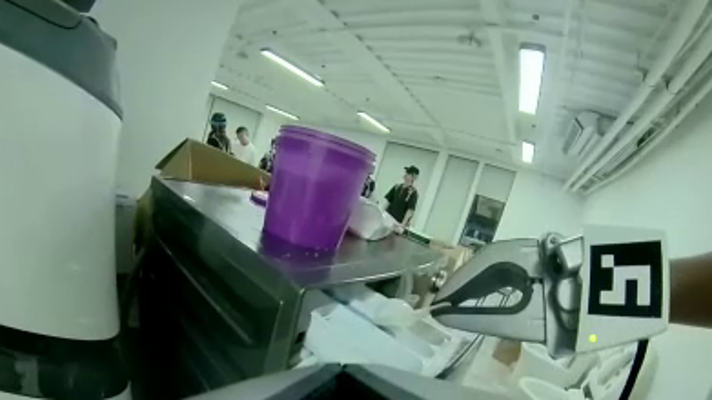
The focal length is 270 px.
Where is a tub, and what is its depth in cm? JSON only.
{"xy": [315, 188], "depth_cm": 38.6}
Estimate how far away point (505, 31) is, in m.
1.59
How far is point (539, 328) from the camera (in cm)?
18.6
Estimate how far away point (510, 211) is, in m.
4.25
